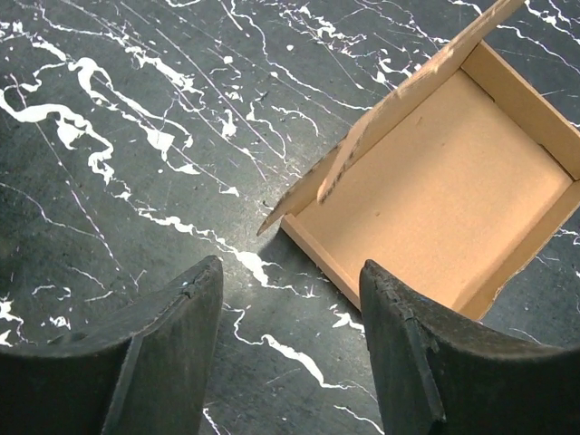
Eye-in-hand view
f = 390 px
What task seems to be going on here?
You seem to be opening or closing the lid of a cardboard box.
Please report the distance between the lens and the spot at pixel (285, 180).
Approx. 11.0 in.
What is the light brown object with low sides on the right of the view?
An open cardboard box
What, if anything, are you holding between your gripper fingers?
Your gripper fingers are open with nothing held between them.
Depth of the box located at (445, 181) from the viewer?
Approx. 11.3 in.
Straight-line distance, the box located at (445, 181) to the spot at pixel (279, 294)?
Approx. 5.8 in.
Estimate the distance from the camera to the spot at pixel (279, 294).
Approx. 10.3 in.
